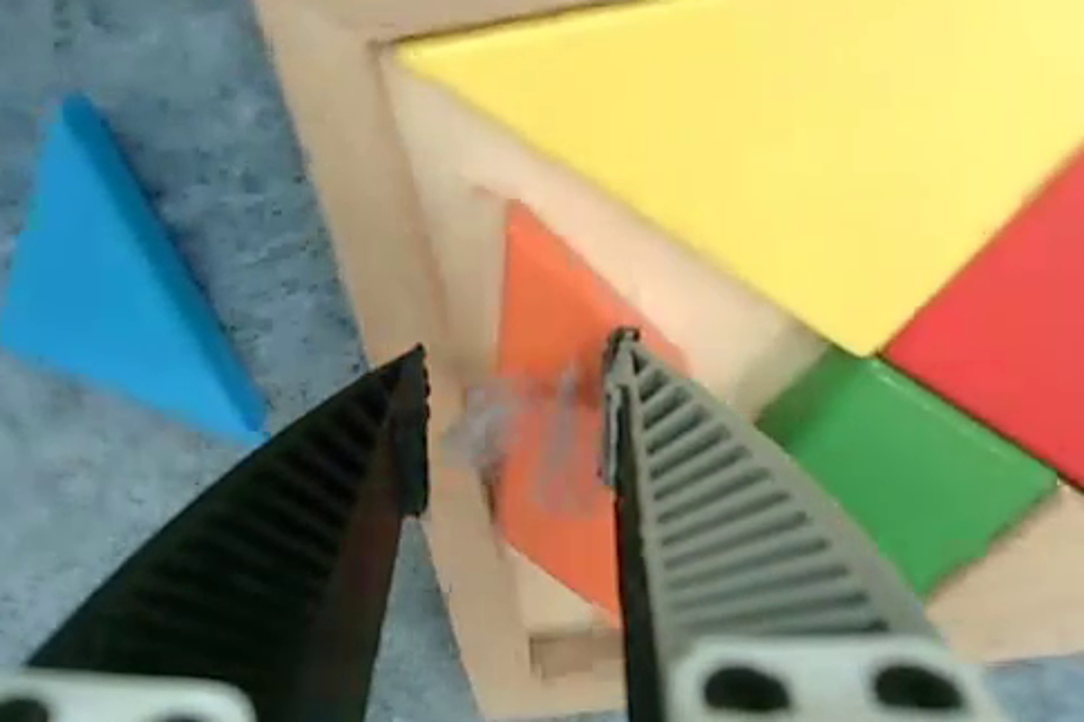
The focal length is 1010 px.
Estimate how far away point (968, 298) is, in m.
0.12
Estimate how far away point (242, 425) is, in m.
0.13
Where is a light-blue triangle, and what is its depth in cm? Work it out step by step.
Location: (117, 289)
Endpoints: (17, 352), (181, 258)
Size in pixels = sqrt((181 - 17)^2 + (352 - 258)^2) = 189 px
Physical size ≈ 2.3 cm
Distance from the camera = focal length * physical size / size in pixels = 1010 * 2.3 / 189 = 12.3 cm
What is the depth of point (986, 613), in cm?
14.8
